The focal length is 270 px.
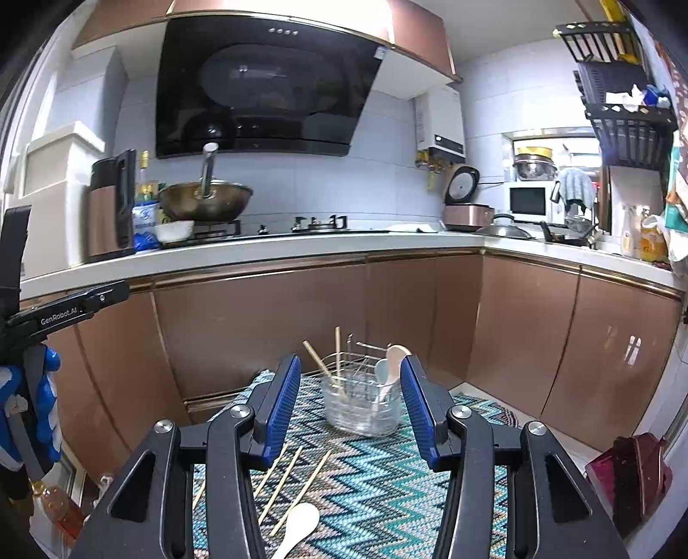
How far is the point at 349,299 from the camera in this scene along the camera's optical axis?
74.2 centimetres

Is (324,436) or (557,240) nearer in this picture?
(324,436)

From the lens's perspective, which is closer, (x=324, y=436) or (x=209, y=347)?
(x=324, y=436)

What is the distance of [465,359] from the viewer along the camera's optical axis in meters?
1.141

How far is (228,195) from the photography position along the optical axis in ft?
2.203

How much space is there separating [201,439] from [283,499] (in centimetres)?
35.0

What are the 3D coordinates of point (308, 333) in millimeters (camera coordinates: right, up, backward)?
(-111, -110, -700)

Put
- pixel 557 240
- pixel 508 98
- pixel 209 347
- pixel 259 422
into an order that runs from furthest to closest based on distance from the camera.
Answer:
1. pixel 508 98
2. pixel 557 240
3. pixel 209 347
4. pixel 259 422

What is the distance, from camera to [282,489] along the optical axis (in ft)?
1.035

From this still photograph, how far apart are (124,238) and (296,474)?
0.631 m

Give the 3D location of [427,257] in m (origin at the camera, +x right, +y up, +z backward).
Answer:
(0.260, 0.119, -0.860)

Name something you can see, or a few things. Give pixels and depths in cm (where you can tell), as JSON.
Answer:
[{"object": "zigzag mat", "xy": [379, 486], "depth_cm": 32.4}, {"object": "kettle", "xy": [110, 207]}, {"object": "pale blue spoon", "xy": [381, 372], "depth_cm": 44.0}, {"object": "bottle", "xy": [60, 512]}, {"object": "wire rack", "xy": [360, 404]}, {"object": "dark red dustpan", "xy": [630, 469]}]

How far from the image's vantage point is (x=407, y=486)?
1.050ft

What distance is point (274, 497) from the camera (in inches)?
11.67

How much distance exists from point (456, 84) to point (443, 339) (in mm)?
1820

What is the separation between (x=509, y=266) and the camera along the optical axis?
0.926 metres

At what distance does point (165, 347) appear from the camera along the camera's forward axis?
513mm

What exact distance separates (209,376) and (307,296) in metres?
0.335
